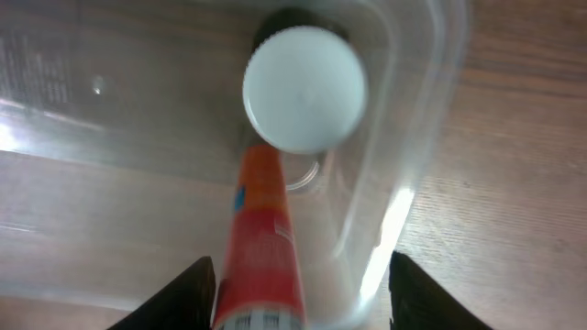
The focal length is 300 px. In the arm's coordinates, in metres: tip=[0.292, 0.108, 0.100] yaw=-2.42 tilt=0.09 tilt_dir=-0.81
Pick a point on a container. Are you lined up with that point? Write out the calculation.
Container: at (125, 128)
Going straight down, the gripper lands at: (292, 160)
Offset right in the image ≈ -0.110 m
Offset up in the image ≈ 0.021 m
Image right, in the arm's axes = (cos(yaw), sin(yaw)) = (cos(-2.42), sin(-2.42)) = (-0.751, -0.661)
Image up, in the arm's axes = (-sin(yaw), cos(yaw)) = (0.661, -0.751)
Move = offset right × image right + offset up × image up = -0.110 × (-0.751, -0.661) + 0.021 × (0.661, -0.751) = (0.096, 0.057) m
Goal = tip + move = (0.292, 0.108) + (0.096, 0.057) = (0.388, 0.165) m
Distance to move = √(0.096² + 0.057²) = 0.112 m
Lined up (within 0.02 m)? 0.112 ≥ 0.02, so no
